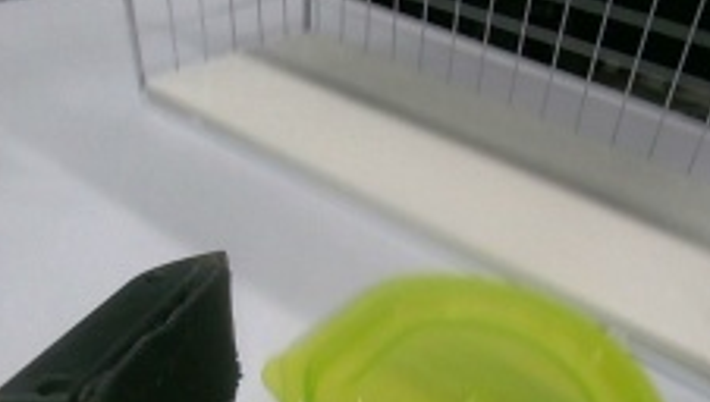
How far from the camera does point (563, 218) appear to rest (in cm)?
35.0

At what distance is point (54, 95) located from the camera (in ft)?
1.55

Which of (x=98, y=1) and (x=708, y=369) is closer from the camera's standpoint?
(x=708, y=369)

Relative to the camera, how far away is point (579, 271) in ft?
1.03

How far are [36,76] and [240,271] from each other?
0.26m

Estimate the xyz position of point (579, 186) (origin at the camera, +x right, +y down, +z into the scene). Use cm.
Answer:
(12.8, -0.8, 37.7)

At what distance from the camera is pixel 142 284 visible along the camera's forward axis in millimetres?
86

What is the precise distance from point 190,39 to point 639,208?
366 mm

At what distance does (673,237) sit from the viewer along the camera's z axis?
33.8 centimetres

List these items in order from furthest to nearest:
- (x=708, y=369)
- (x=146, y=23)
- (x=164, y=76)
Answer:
(x=146, y=23) > (x=164, y=76) > (x=708, y=369)

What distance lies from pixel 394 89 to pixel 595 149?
0.14m

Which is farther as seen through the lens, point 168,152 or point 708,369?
point 168,152

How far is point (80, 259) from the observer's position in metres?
0.33

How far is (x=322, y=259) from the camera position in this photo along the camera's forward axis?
13.28 inches

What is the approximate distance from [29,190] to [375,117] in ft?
0.64

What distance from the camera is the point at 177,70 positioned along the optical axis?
1.596 feet

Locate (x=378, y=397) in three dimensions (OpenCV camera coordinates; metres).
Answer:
(0.007, 0.054, 0.185)

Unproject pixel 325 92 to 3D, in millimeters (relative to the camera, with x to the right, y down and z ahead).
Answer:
(-18, -71, 467)

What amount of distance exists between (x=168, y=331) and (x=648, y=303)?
0.27 meters

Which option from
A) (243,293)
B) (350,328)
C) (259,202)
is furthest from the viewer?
(259,202)

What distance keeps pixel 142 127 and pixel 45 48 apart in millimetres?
148

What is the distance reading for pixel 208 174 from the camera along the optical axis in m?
0.40

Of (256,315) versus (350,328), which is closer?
(350,328)
